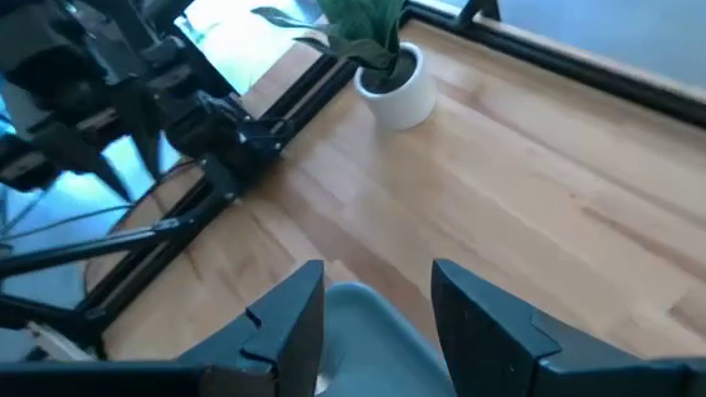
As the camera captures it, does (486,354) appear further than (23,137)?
No

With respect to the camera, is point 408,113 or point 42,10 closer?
point 42,10

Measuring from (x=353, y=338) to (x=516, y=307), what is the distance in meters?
0.42

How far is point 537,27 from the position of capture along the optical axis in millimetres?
1674

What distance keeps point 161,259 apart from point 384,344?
39.9 centimetres

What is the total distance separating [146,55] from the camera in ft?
1.08

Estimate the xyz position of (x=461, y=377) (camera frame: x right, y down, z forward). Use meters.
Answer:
(0.023, 0.038, 0.087)

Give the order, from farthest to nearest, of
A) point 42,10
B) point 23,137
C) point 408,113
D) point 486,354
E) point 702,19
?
point 702,19 → point 408,113 → point 23,137 → point 42,10 → point 486,354

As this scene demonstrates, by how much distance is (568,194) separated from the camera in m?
0.45

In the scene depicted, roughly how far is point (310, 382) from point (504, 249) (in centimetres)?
40.7

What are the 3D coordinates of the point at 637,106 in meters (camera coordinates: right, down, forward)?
(0.321, -0.104, 0.465)

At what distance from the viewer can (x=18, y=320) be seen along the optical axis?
540 millimetres

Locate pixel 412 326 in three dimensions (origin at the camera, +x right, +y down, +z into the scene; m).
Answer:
(0.065, 0.141, 0.451)

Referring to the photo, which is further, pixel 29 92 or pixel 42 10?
pixel 29 92

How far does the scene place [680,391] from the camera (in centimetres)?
3.8

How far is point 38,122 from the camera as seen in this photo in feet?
0.99

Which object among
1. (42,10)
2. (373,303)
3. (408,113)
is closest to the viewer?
(42,10)

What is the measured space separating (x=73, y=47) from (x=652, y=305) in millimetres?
526

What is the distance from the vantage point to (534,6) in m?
1.73

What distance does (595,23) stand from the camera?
157.2 cm

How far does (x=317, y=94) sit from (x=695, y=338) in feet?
1.83

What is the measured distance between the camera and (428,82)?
1.820 ft

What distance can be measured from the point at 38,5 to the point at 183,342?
44.6 cm
